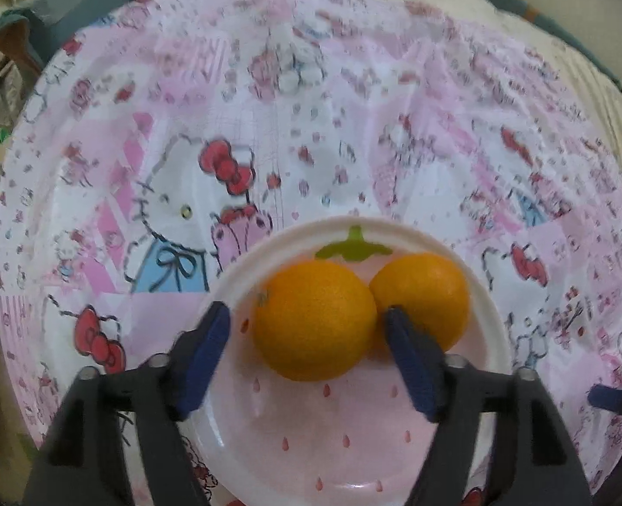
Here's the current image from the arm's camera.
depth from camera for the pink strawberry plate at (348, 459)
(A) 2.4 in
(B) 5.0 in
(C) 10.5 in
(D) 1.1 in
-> B
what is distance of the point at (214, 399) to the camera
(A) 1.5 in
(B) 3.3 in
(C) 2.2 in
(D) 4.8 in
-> D
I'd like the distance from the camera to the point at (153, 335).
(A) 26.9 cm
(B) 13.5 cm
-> B
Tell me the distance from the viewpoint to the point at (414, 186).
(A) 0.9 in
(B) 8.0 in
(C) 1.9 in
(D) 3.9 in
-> B
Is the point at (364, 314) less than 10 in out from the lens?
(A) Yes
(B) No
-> A
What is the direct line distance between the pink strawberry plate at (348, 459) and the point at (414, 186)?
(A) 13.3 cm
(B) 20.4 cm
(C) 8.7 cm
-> B
